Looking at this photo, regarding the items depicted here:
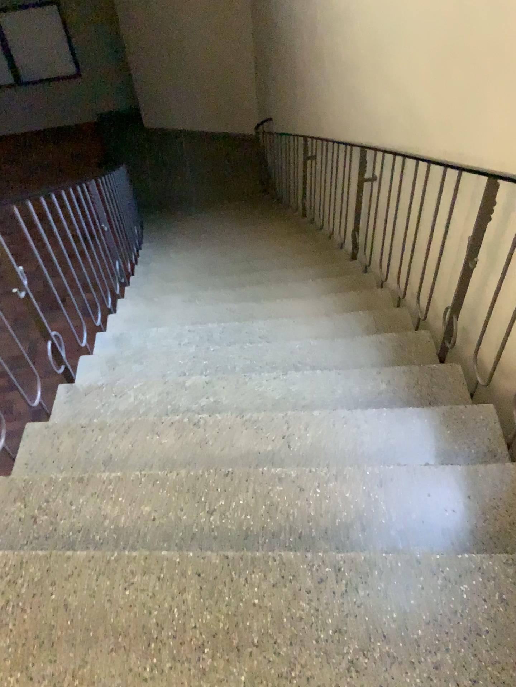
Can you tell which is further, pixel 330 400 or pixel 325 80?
pixel 325 80

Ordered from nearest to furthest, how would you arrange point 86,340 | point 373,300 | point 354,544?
point 354,544 → point 86,340 → point 373,300

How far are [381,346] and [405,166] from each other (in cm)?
101

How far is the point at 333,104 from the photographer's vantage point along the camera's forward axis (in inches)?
167

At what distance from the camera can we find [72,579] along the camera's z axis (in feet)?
4.34

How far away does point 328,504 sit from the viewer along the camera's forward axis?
5.19 feet

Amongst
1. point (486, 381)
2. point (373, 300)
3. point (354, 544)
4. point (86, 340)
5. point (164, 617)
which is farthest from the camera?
point (373, 300)

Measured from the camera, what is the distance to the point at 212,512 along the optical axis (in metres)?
1.59

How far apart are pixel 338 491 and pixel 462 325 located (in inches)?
39.7

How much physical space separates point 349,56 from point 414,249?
5.51 ft

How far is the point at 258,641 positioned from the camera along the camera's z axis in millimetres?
1220

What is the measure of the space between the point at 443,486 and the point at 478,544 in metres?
0.18

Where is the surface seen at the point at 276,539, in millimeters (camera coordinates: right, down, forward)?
(53, 535, 1508)

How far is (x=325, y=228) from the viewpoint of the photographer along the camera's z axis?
191 inches

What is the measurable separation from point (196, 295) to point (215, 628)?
8.18 feet

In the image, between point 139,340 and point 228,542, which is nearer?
point 228,542

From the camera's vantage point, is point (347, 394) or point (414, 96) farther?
point (414, 96)

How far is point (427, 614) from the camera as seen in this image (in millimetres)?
1229

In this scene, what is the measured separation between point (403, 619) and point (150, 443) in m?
1.02

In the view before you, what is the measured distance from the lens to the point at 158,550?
4.81 ft

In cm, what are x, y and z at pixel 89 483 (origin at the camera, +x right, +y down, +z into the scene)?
(-51, 44, 173)

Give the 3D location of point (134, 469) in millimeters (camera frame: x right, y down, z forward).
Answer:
(-386, 421, 1806)

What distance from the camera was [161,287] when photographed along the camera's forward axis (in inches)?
148
